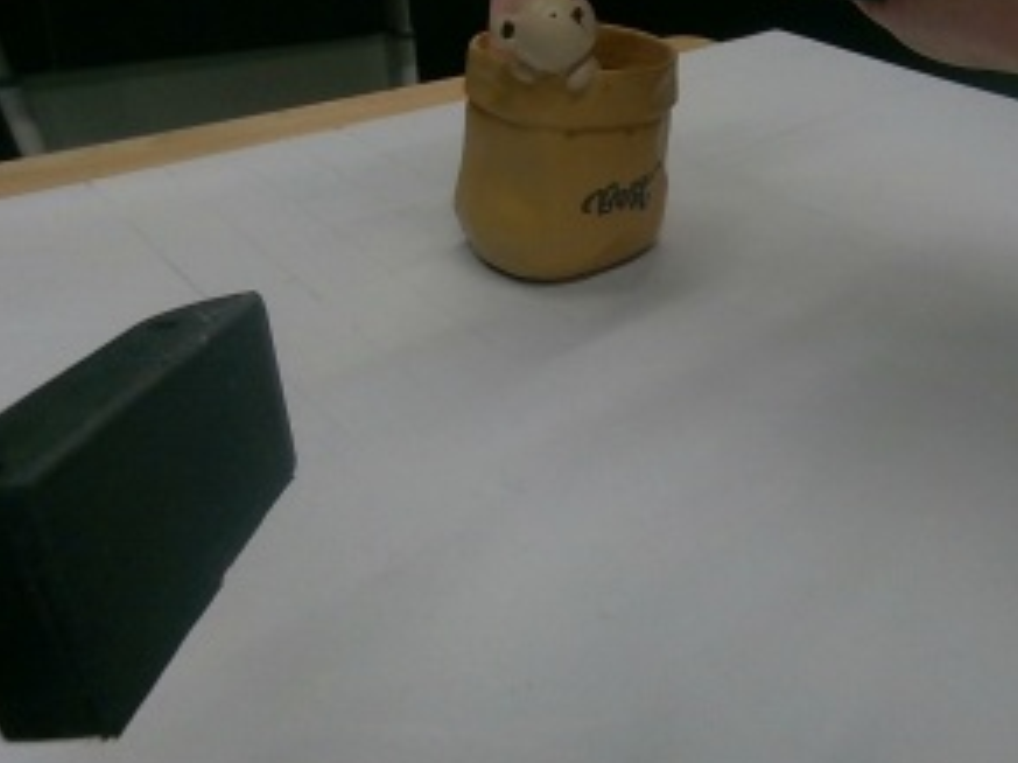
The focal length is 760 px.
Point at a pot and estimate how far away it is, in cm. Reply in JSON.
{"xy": [568, 166], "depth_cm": 26.3}
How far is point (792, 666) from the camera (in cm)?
16.7
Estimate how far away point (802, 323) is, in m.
0.28
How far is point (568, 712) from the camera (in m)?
0.15
